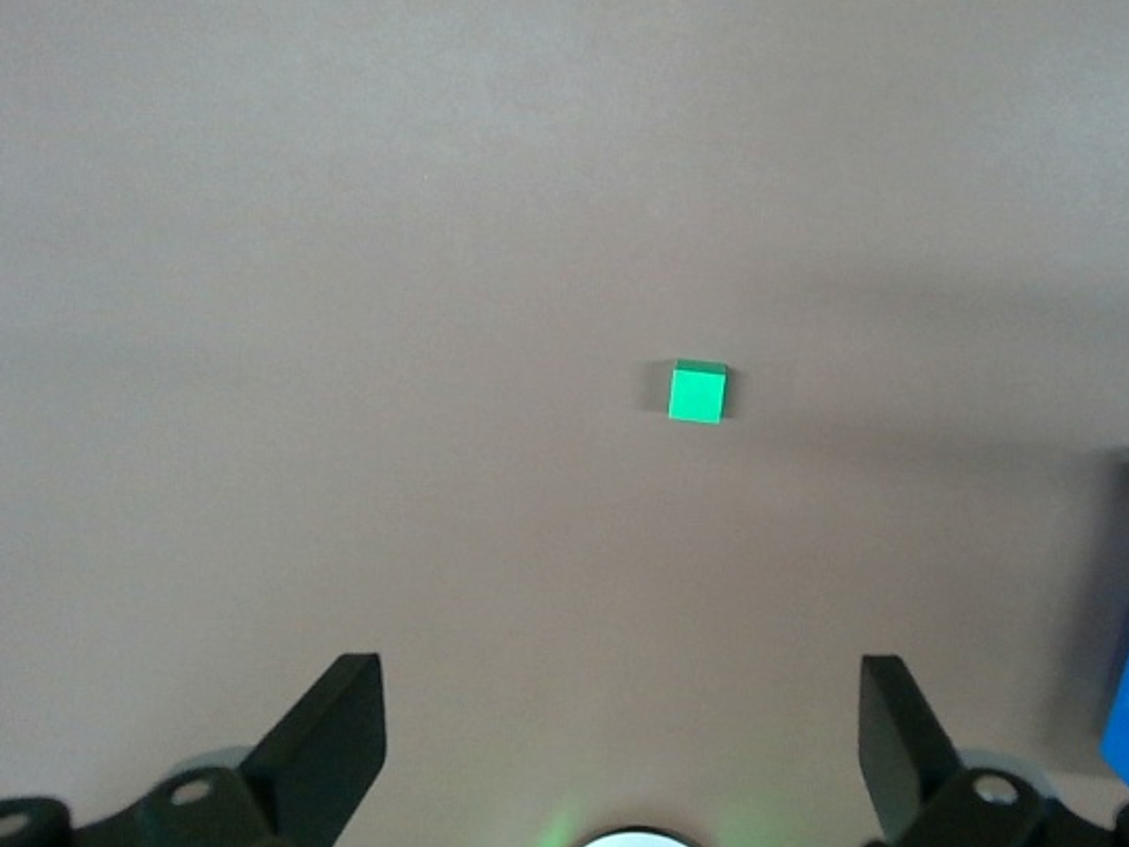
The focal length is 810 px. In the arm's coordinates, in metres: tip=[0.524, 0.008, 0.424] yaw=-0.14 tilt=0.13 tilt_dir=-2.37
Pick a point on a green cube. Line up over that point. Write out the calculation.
Green cube: pixel (699, 381)
Where the gripper would land: (706, 384)
Error right in the picture: about -0.004 m
Error up in the picture: about 0.001 m
Picture right, in the arm's axes = (cos(yaw), sin(yaw)) = (cos(-0.14), sin(-0.14)) = (0.990, -0.140)
Picture up, in the arm's axes = (-sin(yaw), cos(yaw)) = (0.140, 0.990)
Move = error right * picture right + error up * picture up = -0.004 * (0.990, -0.140) + 0.001 * (0.140, 0.990) = (-0.004, 0.002) m
Goal = tip + move = (0.524, 0.008) + (-0.004, 0.002) = (0.520, 0.010) m
Length of the move = sqrt((-0.004)^2 + 0.002^2) = 0.004 m
Lined up already (within 0.02 m)? 0.004 < 0.02, so yes
